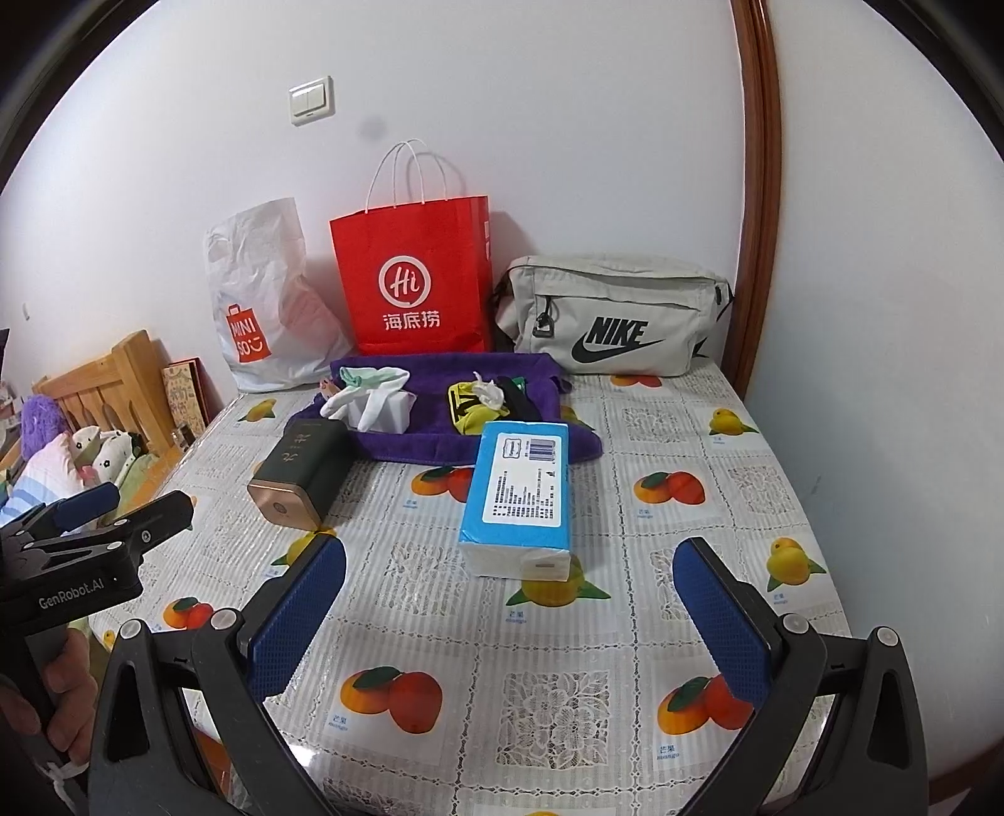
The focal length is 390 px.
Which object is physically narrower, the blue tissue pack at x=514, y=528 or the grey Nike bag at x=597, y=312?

The blue tissue pack

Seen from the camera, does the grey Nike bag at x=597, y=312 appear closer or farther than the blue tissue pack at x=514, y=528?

Farther

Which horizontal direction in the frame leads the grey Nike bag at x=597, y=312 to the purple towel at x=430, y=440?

Left

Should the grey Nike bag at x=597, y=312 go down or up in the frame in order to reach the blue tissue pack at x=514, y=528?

Down

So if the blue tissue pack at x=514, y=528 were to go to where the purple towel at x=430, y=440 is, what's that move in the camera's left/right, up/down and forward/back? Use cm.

Left by 9.4 centimeters, up by 6.6 centimeters, forward by 13.2 centimeters

